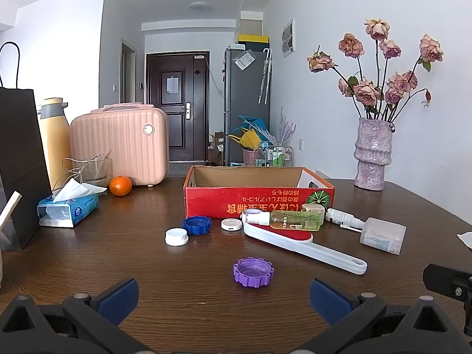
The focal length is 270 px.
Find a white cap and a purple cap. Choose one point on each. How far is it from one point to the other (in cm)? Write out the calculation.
White cap: pixel (177, 237), depth ≈ 46.6 cm
Purple cap: pixel (255, 273), depth ≈ 37.5 cm
Gap in the image plane ≈ 13.3 cm
Depth gap = 46.6 - 37.5 = 9.1 cm
Total distance = √(gap in the image plane² + depth gap²) = √(13.3² + 9.1²) = 16.1 cm
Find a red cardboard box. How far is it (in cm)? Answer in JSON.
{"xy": [215, 192], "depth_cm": 55.2}
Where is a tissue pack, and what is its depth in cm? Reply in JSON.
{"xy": [67, 213], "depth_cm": 50.7}
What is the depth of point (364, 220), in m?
0.586
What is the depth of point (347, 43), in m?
0.596
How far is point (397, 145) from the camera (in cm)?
92.1
